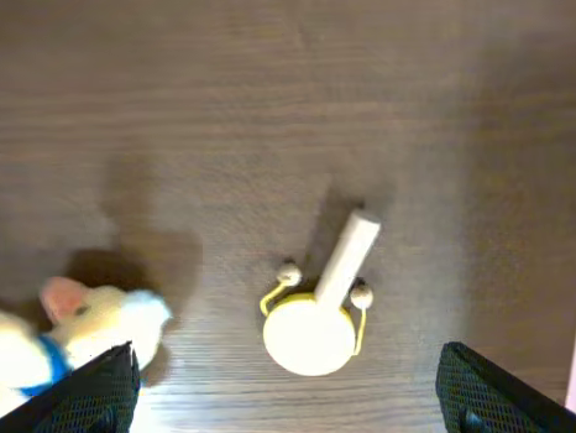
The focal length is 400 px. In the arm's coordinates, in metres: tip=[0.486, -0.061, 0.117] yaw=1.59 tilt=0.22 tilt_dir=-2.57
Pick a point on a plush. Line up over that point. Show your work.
Plush: pixel (30, 353)
Where the gripper would land: (316, 226)
Error right in the image ≈ -0.128 m
Error up in the image ≈ -0.049 m
Image right, in the arm's axes = (cos(yaw), sin(yaw)) = (cos(1.59), sin(1.59)) = (-0.019, 1.000)
Image up, in the arm's axes = (-sin(yaw), cos(yaw)) = (-1.000, -0.019)
Move = error right × image right + error up × image up = -0.128 × (-0.019, 1.000) + (-0.049) × (-1.000, -0.019) = (0.051, -0.127) m
Goal = tip + move = (0.486, -0.061) + (0.051, -0.127) = (0.537, -0.188) m
Length of the move = √(0.051² + (-0.127)²) = 0.137 m
Lined up already (within 0.02 m)? 0.137 ≥ 0.02, so no
